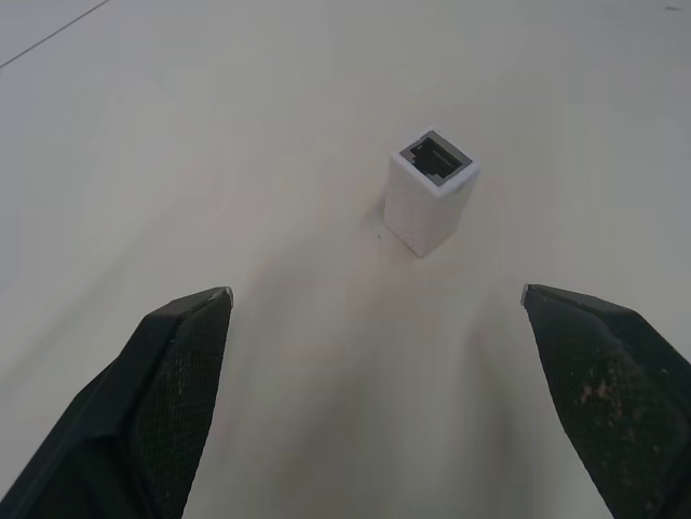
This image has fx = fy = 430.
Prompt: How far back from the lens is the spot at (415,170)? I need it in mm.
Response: Approx. 116 mm

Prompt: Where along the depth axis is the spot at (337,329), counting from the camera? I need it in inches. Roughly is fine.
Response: Approx. 5 in

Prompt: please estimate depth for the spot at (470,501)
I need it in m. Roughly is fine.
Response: Approx. 0.10 m

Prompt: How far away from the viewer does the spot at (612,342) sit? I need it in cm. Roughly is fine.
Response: Approx. 7 cm

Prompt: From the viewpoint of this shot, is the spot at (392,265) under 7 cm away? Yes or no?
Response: No

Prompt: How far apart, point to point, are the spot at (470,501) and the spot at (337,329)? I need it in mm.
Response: Approx. 57 mm

